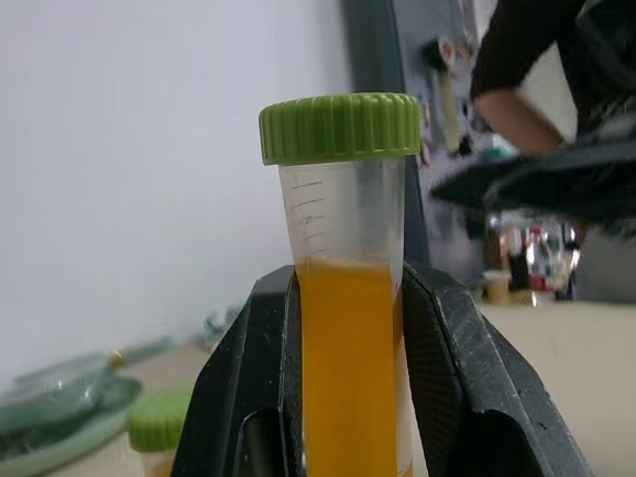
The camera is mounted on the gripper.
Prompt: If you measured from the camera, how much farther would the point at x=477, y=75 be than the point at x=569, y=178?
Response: 651 millimetres.

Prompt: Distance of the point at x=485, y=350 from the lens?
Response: The camera is 65 millimetres from the point at x=485, y=350.

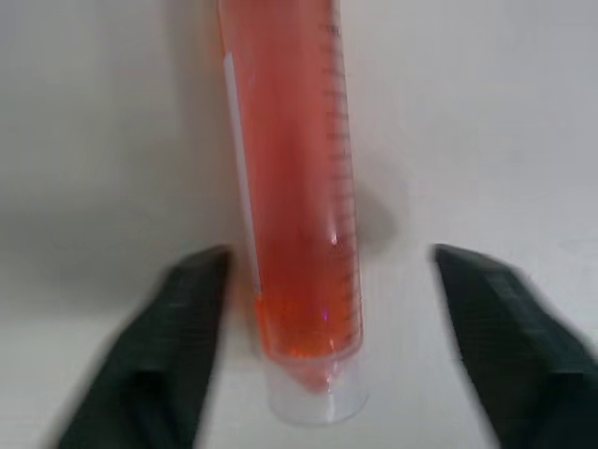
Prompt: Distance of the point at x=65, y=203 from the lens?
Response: The camera is 88 millimetres from the point at x=65, y=203.

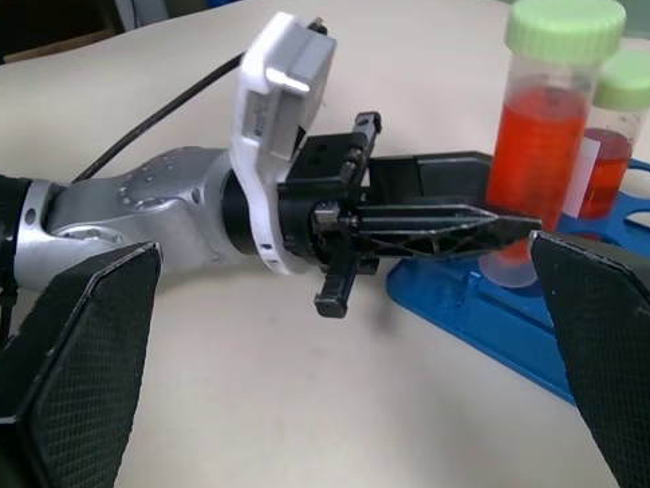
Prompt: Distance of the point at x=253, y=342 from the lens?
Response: The camera is 273 millimetres from the point at x=253, y=342.

